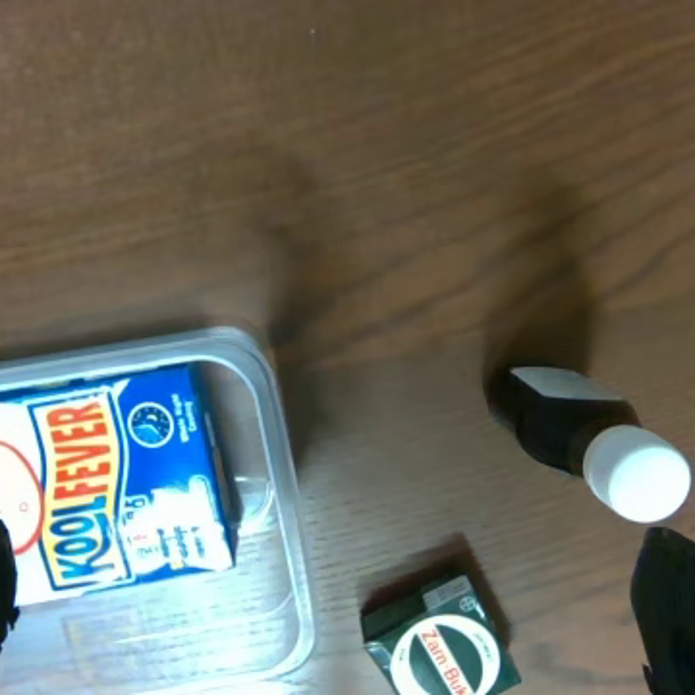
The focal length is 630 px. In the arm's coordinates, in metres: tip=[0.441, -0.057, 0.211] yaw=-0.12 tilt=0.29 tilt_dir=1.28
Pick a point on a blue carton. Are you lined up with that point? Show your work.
Blue carton: at (78, 460)
Where the gripper would land: (302, 350)
Gap right in the image: about -0.106 m
Gap up in the image: about -0.048 m
Image right, in the arm's axes = (cos(yaw), sin(yaw)) = (cos(-0.12), sin(-0.12)) = (0.993, -0.120)
Image up, in the arm's axes = (-sin(yaw), cos(yaw)) = (0.120, 0.993)
Move = gap right * image right + gap up * image up = -0.106 * (0.993, -0.120) + (-0.048) * (0.120, 0.993) = (-0.111, -0.035) m
Goal = tip + move = (0.441, -0.057) + (-0.111, -0.035) = (0.330, -0.092) m
Distance to move = sqrt((-0.111)^2 + (-0.035)^2) = 0.116 m
Lined up (within 0.02 m)? 0.116 >= 0.02, so no
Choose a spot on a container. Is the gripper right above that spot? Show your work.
Container: at (205, 630)
Where the gripper would land: (302, 350)
Gap right in the image: about -0.054 m
Gap up in the image: about -0.160 m
Image right, in the arm's axes = (cos(yaw), sin(yaw)) = (cos(-0.12), sin(-0.12)) = (0.993, -0.120)
Image up, in the arm's axes = (-sin(yaw), cos(yaw)) = (0.120, 0.993)
Move = gap right * image right + gap up * image up = -0.054 * (0.993, -0.120) + (-0.160) * (0.120, 0.993) = (-0.073, -0.152) m
Goal = tip + move = (0.441, -0.057) + (-0.073, -0.152) = (0.368, -0.209) m
Distance to move = sqrt((-0.073)^2 + (-0.152)^2) = 0.169 m
Lined up (within 0.02 m)? 0.169 >= 0.02, so no
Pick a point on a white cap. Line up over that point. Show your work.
White cap: at (634, 470)
Where the gripper would land: (302, 350)
Gap right in the image: about 0.114 m
Gap up in the image: about -0.026 m
Image right, in the arm's axes = (cos(yaw), sin(yaw)) = (cos(-0.12), sin(-0.12)) = (0.993, -0.120)
Image up, in the arm's axes = (-sin(yaw), cos(yaw)) = (0.120, 0.993)
Move = gap right * image right + gap up * image up = 0.114 * (0.993, -0.120) + (-0.026) * (0.120, 0.993) = (0.110, -0.039) m
Goal = tip + move = (0.441, -0.057) + (0.110, -0.039) = (0.551, -0.096) m
Distance to move = sqrt(0.110^2 + (-0.039)^2) = 0.117 m
Lined up to begin with (within 0.02 m)? 0.117 >= 0.02, so no
